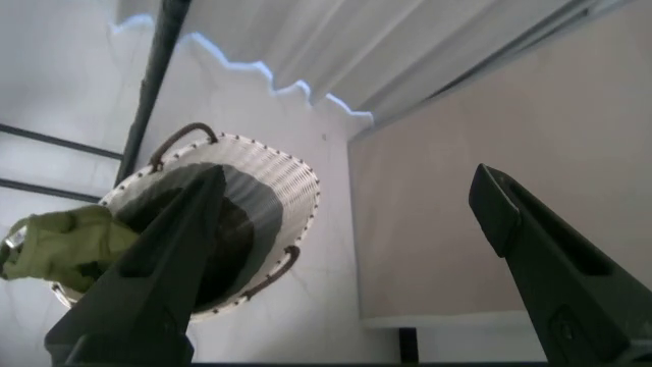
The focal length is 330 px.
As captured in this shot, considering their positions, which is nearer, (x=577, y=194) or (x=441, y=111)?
(x=577, y=194)

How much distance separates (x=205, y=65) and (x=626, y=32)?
4.226ft

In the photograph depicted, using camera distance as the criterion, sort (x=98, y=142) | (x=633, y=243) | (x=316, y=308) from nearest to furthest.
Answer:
1. (x=633, y=243)
2. (x=98, y=142)
3. (x=316, y=308)

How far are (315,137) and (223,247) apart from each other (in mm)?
644

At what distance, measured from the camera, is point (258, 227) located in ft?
3.259

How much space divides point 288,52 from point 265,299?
89.2 cm

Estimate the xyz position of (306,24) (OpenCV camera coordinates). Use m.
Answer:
(-0.051, -0.534, 1.128)

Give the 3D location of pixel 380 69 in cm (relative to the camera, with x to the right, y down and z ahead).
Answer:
(23.8, -44.6, 132.1)

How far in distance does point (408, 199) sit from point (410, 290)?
331 mm

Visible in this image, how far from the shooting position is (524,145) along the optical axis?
0.978 meters

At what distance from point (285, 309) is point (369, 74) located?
3.127ft

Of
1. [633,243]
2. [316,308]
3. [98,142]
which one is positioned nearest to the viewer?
[633,243]

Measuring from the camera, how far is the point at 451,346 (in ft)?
3.619

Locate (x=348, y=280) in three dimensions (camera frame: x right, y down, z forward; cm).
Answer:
(11.0, 39.3, 130.4)

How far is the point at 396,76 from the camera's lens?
1357 mm

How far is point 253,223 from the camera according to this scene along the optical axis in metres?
1.010

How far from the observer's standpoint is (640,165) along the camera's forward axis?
0.763 m

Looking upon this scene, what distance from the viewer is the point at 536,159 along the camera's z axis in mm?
942

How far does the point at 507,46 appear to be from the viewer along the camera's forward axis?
120.5 cm

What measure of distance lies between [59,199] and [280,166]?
1.939ft

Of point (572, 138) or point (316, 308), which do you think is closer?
point (572, 138)

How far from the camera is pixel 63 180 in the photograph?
87.6 cm
